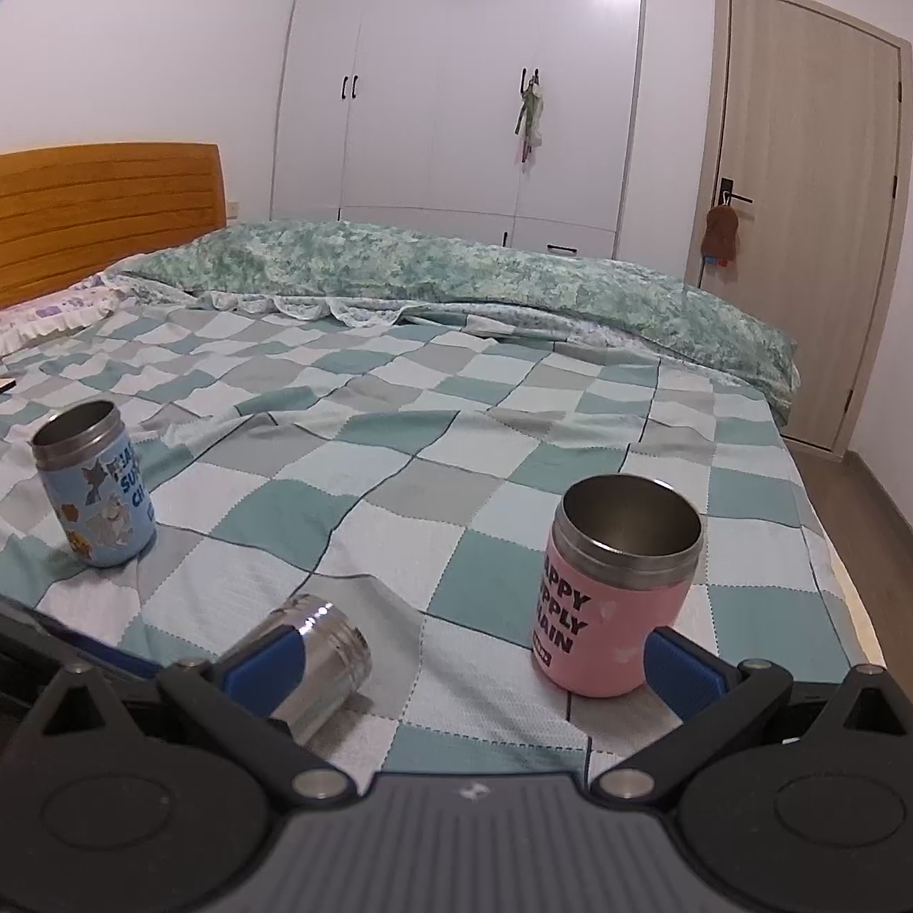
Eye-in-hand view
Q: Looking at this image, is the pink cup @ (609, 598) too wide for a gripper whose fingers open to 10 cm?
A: no
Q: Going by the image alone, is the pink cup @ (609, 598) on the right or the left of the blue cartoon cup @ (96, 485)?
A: right
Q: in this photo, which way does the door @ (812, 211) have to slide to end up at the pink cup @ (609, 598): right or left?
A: left
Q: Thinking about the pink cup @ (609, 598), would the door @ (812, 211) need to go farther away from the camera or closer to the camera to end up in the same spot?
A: closer
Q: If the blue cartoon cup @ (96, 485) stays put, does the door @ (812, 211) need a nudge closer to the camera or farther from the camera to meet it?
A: closer
